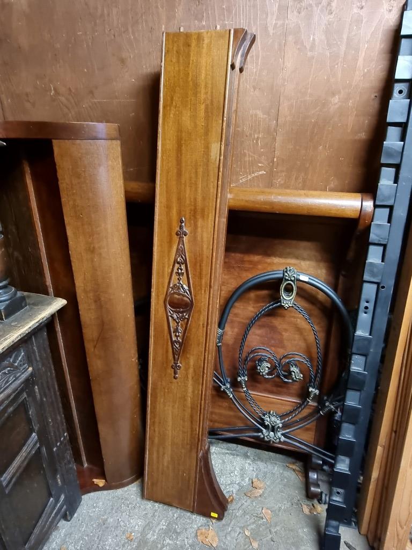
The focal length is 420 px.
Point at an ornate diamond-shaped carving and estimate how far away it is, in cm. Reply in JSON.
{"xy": [178, 299], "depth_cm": 161.7}
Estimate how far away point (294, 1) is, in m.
1.453
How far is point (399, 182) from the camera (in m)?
1.382
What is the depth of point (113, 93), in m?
1.665
